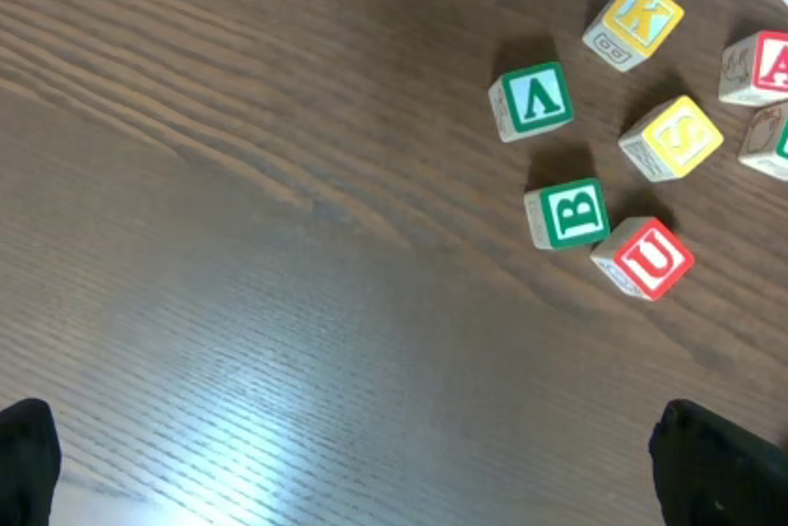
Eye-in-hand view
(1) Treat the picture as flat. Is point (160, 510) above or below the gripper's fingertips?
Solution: In the picture, point (160, 510) is below the gripper's fingertips.
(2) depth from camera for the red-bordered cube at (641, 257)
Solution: It's 29.5 cm away.
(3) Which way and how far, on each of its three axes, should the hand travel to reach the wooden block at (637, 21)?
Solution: Should be 14.2 cm right, 3.0 cm up and 24.0 cm forward.
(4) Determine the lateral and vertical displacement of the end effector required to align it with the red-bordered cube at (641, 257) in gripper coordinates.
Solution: To line the gripper up with the red-bordered cube at (641, 257) in its own frame, it should move 14.3 cm right and 7.3 cm down.
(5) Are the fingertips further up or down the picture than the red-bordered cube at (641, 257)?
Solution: The fingertips are further down in the picture.
